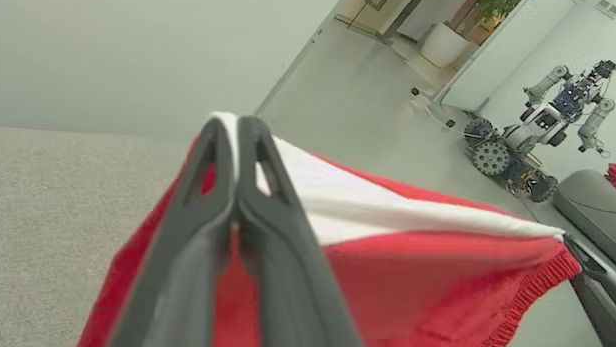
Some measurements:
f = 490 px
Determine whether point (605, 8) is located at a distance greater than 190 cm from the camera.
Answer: Yes
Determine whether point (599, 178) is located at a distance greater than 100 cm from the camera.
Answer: Yes
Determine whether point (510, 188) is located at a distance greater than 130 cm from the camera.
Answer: Yes
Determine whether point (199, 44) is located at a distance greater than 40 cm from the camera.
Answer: Yes
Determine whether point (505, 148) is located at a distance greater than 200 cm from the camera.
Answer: Yes
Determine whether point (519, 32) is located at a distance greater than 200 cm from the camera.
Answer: Yes
